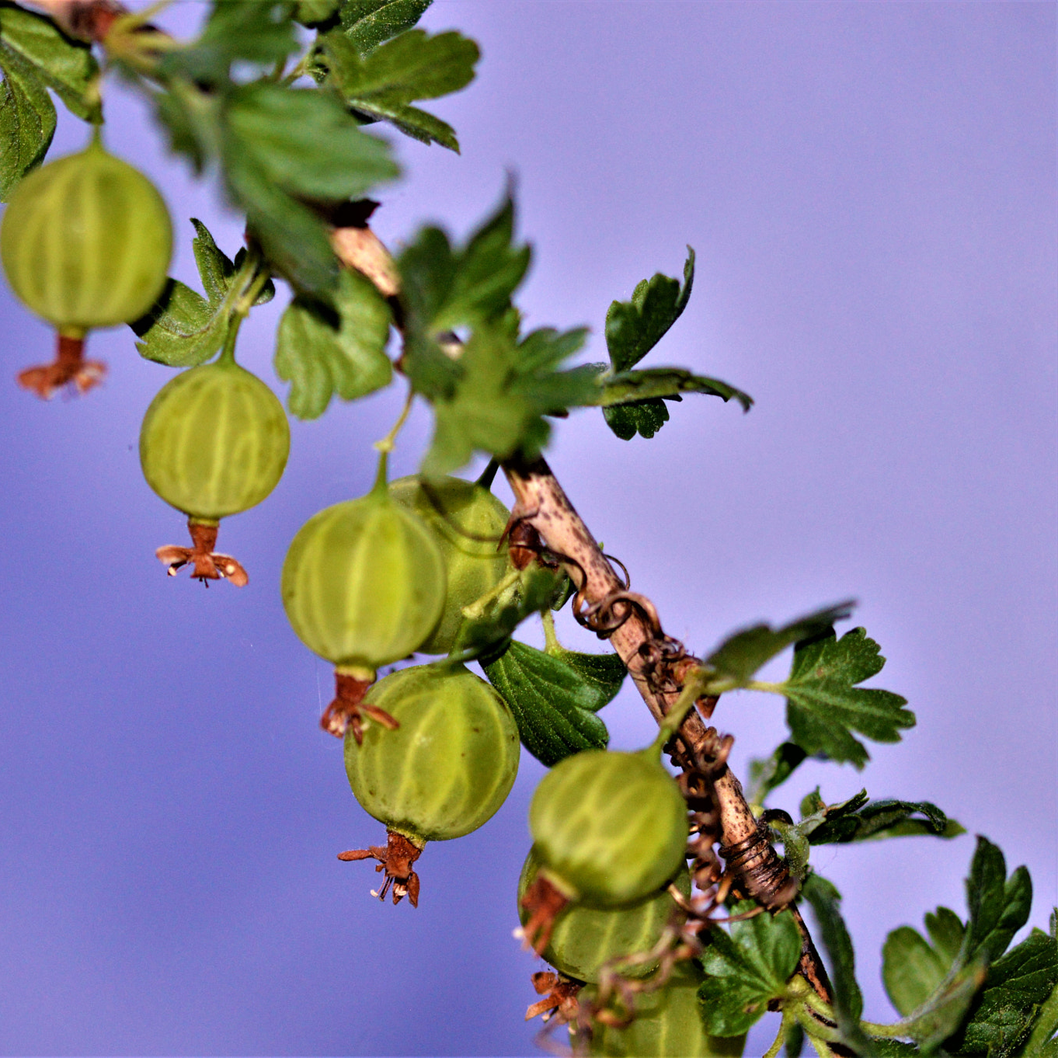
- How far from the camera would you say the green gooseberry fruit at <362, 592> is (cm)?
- About 17.4 centimeters.
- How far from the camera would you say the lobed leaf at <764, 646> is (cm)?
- About 17.2 centimeters.
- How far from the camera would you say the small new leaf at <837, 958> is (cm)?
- About 17.6 centimeters.
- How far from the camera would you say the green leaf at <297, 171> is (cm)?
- About 15.7 centimeters.
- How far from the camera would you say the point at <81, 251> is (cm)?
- About 16.1 centimeters.
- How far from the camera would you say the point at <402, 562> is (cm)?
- About 17.5 centimeters.
